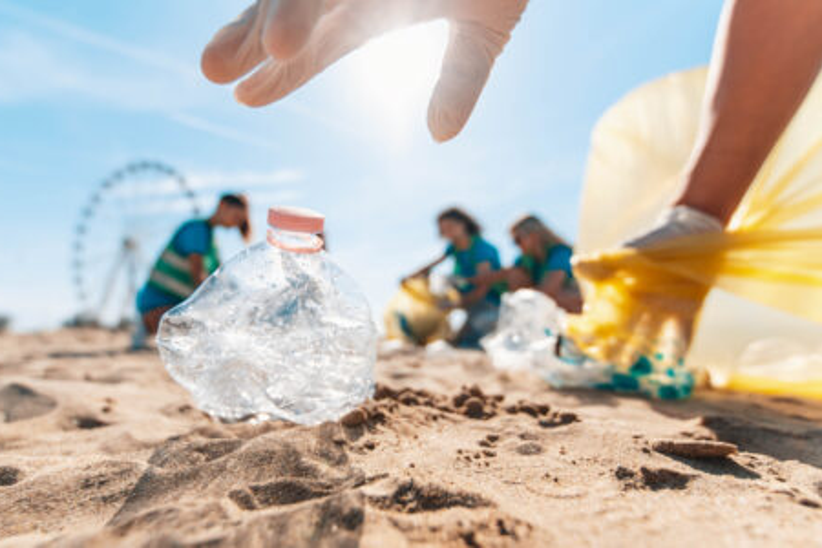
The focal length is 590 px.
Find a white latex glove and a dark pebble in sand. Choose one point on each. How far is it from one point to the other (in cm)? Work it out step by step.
White latex glove: at (676, 227), depth ~ 41.6 cm
Dark pebble in sand: at (695, 448), depth ~ 26.6 cm
Offset in the image plane ~ 13.1 cm
Depth offset = 41.6 - 26.6 = 15.0 cm
Straight-line distance = sqrt(offset in the image plane**2 + depth offset**2) = sqrt(13.1**2 + 15.0**2) = 19.9 cm
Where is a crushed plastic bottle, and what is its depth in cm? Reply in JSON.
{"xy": [274, 331], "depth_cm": 34.7}
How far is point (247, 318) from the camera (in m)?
0.350
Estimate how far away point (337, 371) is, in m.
0.348
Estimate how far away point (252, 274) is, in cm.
35.9
